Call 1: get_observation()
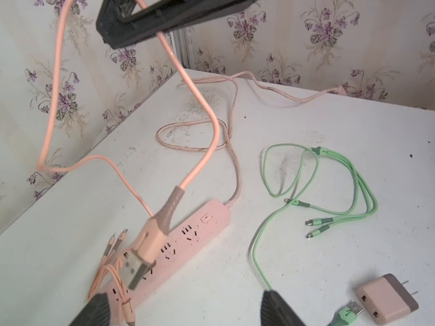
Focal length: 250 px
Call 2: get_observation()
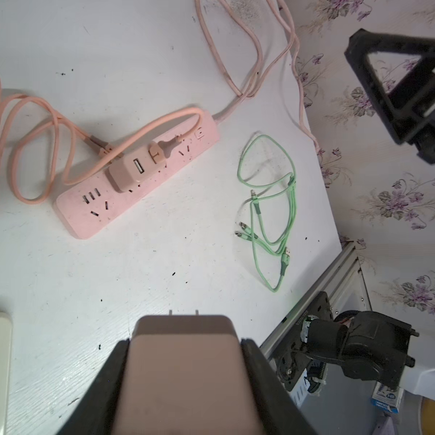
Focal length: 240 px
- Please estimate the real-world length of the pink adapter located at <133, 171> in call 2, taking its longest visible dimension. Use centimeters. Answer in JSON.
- {"result_cm": 5.3}
